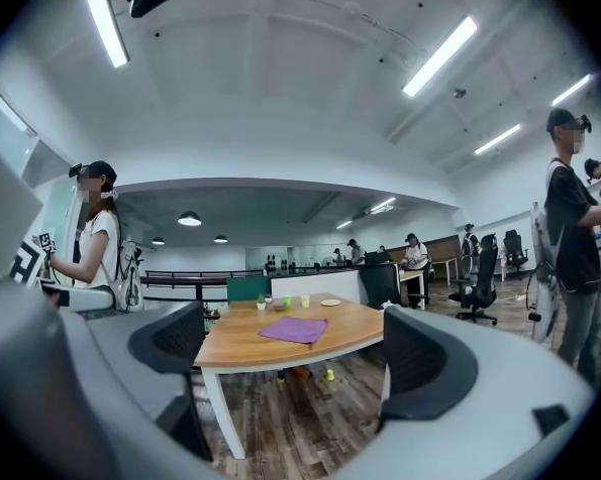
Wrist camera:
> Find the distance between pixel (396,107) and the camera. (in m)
2.00 m
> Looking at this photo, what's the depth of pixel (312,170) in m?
2.00 m
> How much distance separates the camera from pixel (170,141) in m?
1.43 m
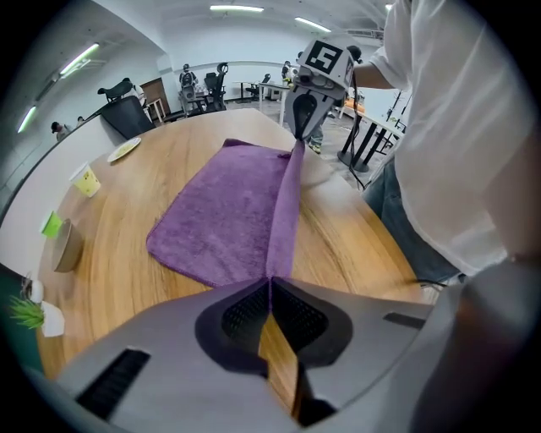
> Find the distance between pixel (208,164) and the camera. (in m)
0.24 m
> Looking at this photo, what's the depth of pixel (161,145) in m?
0.29 m
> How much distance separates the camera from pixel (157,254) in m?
0.13 m
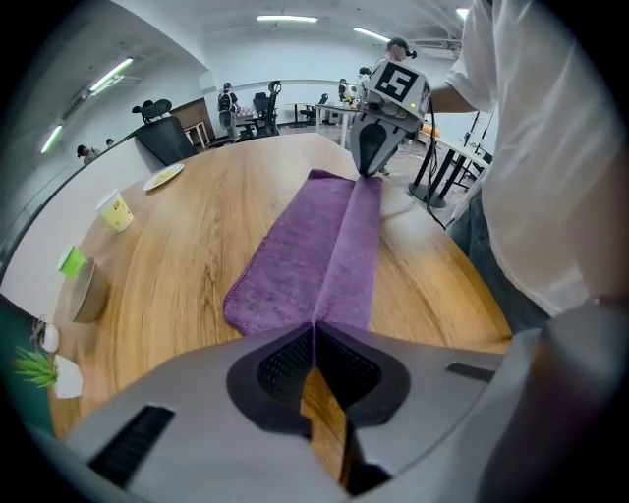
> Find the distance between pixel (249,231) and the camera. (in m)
0.19 m
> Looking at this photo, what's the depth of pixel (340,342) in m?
0.07 m
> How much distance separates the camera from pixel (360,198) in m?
0.23 m
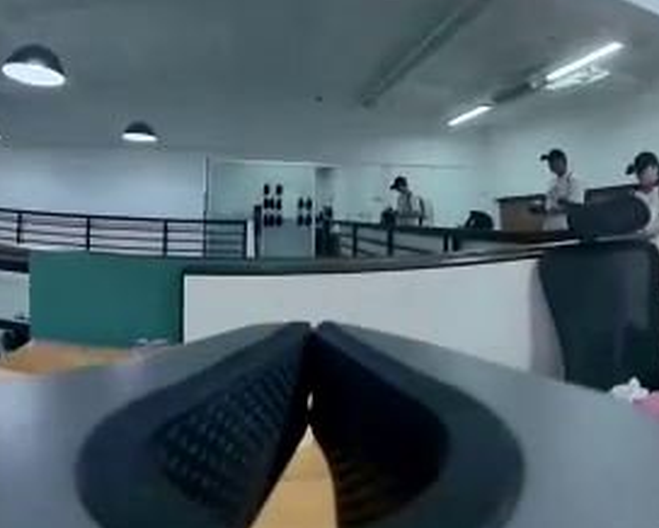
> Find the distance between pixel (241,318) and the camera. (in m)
0.94 m
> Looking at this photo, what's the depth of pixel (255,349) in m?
0.10 m
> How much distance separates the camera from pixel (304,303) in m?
0.98 m
